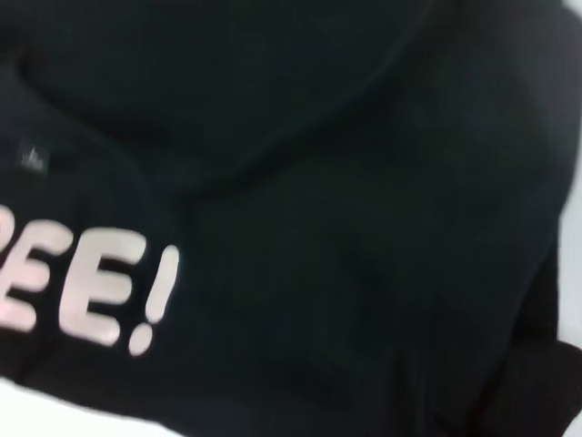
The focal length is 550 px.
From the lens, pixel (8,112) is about 29.2 centimetres away.
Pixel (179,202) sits 27.3 centimetres from the camera.
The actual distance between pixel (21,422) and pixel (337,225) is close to 18.1 centimetres.
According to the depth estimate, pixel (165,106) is 29.0 centimetres from the camera.
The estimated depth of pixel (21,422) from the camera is 26.8 centimetres.
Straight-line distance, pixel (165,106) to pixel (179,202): 5.5 centimetres.
